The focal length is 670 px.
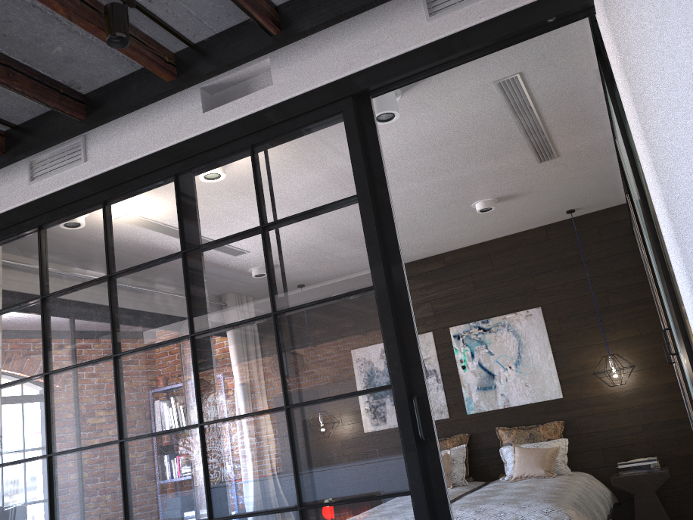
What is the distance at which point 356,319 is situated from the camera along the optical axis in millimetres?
2574

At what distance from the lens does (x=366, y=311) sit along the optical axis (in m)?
2.56

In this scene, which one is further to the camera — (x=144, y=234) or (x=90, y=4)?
(x=144, y=234)

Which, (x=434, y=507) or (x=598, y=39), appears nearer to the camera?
(x=434, y=507)

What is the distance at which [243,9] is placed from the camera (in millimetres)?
2482

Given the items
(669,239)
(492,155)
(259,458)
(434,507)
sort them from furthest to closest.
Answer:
(492,155)
(259,458)
(434,507)
(669,239)

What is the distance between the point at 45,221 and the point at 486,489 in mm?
3936

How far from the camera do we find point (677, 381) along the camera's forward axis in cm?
581

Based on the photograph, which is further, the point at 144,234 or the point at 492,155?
the point at 492,155

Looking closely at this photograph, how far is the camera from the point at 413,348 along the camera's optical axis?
8.18 ft

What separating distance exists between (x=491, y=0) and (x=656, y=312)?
434cm

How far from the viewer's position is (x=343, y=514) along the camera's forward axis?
2462 millimetres

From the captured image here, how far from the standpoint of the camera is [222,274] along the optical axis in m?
2.88

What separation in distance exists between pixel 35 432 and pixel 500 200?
3.86 metres

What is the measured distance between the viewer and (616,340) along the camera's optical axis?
6071mm

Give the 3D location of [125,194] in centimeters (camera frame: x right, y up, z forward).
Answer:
(-105, 31, 319)

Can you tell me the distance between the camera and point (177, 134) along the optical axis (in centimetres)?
308

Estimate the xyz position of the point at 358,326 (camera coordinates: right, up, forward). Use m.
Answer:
(0.05, -0.25, 2.56)

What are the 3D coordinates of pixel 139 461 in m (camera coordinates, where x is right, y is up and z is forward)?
(-0.89, -0.86, 2.89)

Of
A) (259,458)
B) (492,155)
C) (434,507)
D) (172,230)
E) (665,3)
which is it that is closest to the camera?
(665,3)

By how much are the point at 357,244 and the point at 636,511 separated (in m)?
4.19

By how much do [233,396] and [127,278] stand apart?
0.80 m

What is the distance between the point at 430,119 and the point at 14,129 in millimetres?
2197
